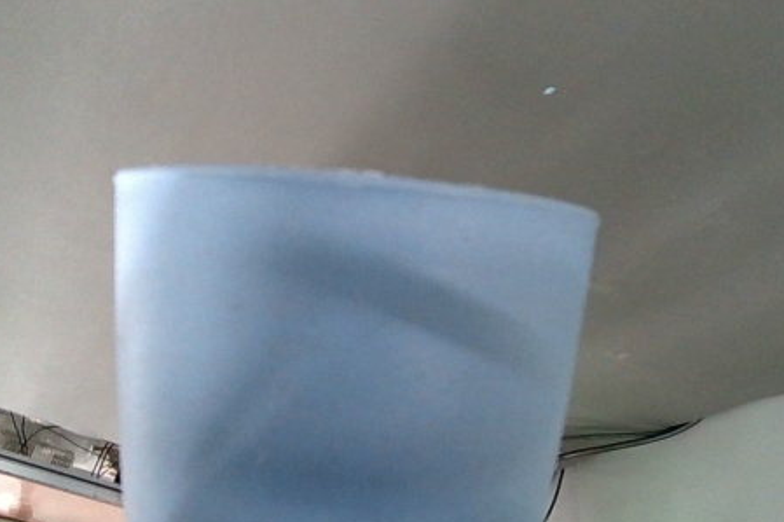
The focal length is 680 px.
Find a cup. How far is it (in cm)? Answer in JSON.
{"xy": [346, 461], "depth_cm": 8.5}
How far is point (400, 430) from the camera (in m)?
0.085
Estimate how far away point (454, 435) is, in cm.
8.8
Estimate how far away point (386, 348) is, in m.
0.082
